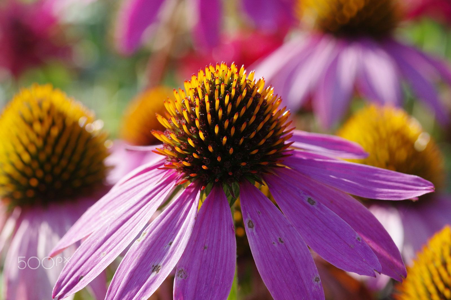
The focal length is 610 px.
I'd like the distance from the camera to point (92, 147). 207 millimeters
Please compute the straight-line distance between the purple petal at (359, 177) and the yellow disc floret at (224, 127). 37 millimeters
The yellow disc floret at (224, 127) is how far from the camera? 155 millimeters
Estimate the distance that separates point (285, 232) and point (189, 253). 23 millimeters
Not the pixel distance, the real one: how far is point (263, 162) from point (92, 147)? 76 millimeters
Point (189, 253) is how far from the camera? 139 millimeters
